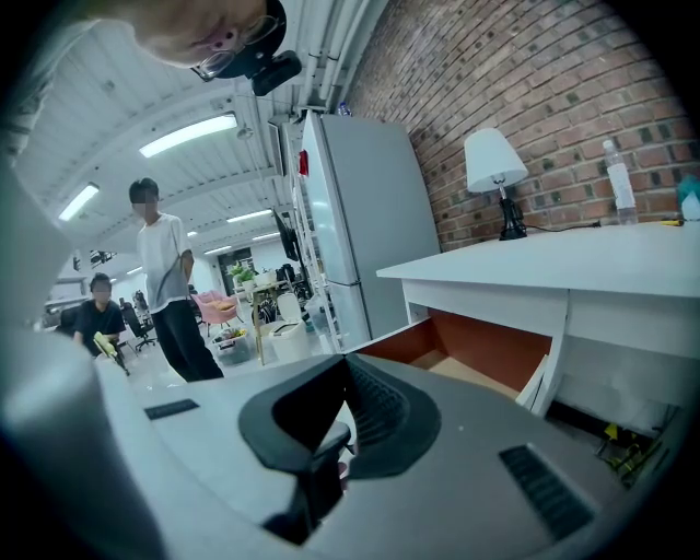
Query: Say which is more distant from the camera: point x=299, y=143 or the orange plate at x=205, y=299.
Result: I don't see any orange plate in this image.
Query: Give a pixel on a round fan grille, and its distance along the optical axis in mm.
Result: I don't see the round fan grille anywhere in the frame.
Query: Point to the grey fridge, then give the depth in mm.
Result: x=366, y=220, 669 mm
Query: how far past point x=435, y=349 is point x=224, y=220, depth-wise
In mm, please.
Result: 3172 mm
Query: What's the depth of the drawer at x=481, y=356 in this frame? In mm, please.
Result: 239 mm
